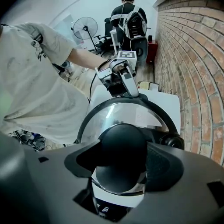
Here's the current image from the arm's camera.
So how far away from us is the round black knob seen at [122, 148] in this picture in millimeters? Roughly is fine. Tell me briefly.
=> Looking through the camera, the round black knob seen at [122, 148] is about 90 mm away.
How much larger is the depth of point [170, 75] than that of point [95, 59] in millimeters? Roughly is fine. Tell me briefly.
=> The front-to-back separation from point [95, 59] back to point [170, 75] is 208 mm.
Tell me the distance from the viewpoint to point [166, 70]. (in millimeters) Roughly is fine. Tell me briefly.
=> In this image, the depth of point [166, 70] is roughly 530 mm.
How far into the scene is point [87, 81], counting from the camera in millimeters? Roughly is fine. Tell me briefly.
=> In this image, the depth of point [87, 81] is roughly 1695 mm.
In this picture, how far from the camera is point [174, 87] in millimeters? Roughly is fine. Tell me briefly.
=> Seen from the camera, point [174, 87] lies at a depth of 384 mm.
What's the depth to point [105, 60] in millimeters? Roughly is fine. Tell me briefly.
=> Seen from the camera, point [105, 60] lies at a depth of 239 mm.
How far off is point [159, 68] from whoever took this picture in millimeters? Roughly is fine. Tell me briefly.
=> From where the picture was taken, point [159, 68] is about 822 mm away.
